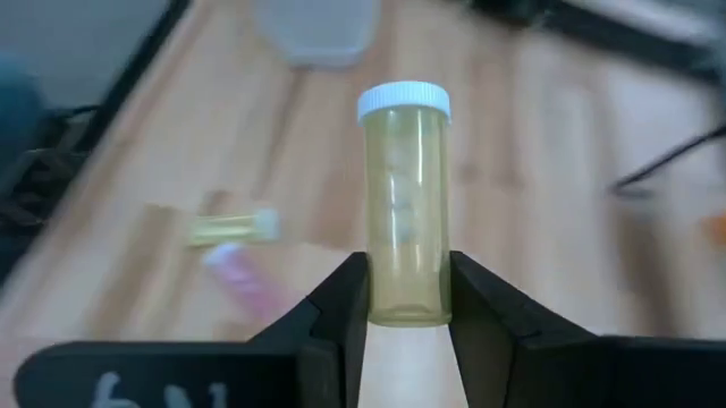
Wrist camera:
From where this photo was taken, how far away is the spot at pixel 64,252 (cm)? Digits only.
26.5
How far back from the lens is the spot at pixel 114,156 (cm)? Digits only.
30.5
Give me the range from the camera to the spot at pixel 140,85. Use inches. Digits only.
13.4
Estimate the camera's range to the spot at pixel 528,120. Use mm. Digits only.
448
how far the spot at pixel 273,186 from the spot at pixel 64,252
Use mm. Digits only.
160
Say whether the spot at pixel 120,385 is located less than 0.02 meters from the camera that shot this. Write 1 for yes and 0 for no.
0
